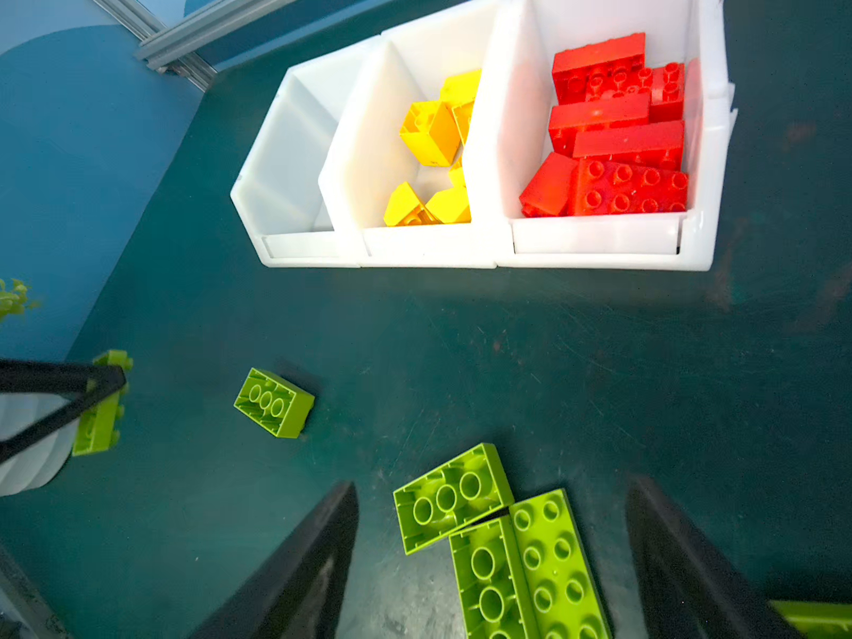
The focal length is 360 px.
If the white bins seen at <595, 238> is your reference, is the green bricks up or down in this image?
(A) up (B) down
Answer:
B
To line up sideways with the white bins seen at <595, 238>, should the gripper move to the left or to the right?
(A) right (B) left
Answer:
A
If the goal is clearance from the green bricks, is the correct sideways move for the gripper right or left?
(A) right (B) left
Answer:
B
